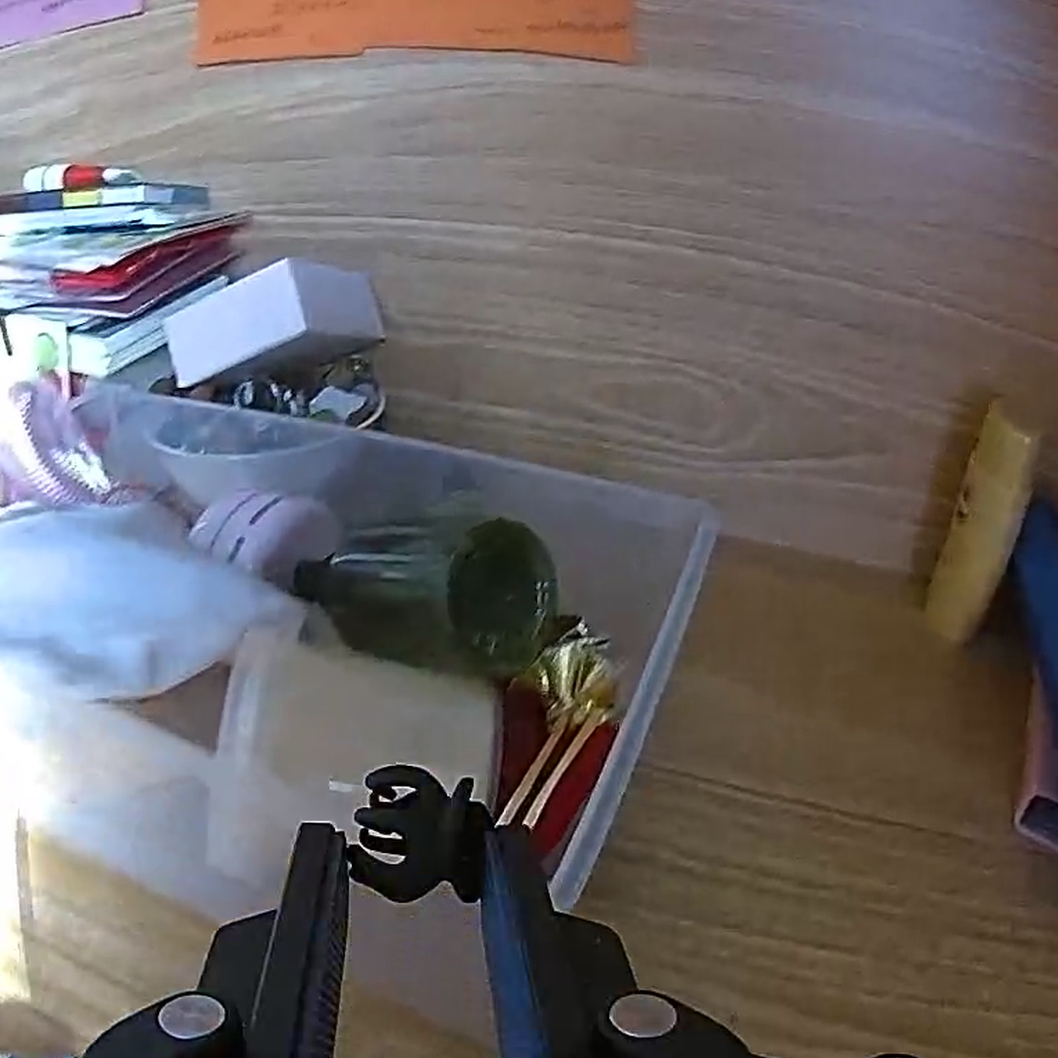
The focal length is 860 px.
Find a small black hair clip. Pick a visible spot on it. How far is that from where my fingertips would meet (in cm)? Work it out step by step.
Where the fingertips would meet: pixel (414, 880), depth ≈ 12.9 cm
Small black hair clip: pixel (410, 831), depth ≈ 12.1 cm
Ahead = object depth − fingertip depth = 12.1 − 12.9 = -0.8 cm
Right of the fingertips ≈ -0.1 cm
Down from the fingertips ≈ -1.0 cm
Distance = √(ahead² + right² + down²) = √((-0.8)² + (-0.1)² + (-1.0)²) = 1.3 cm
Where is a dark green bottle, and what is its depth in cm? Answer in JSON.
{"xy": [447, 587], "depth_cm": 20.5}
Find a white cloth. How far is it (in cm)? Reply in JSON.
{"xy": [99, 610], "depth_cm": 20.7}
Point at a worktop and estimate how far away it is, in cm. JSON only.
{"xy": [834, 831], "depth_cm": 24.5}
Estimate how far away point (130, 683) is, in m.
0.213
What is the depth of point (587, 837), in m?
0.158
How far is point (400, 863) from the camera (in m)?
0.119
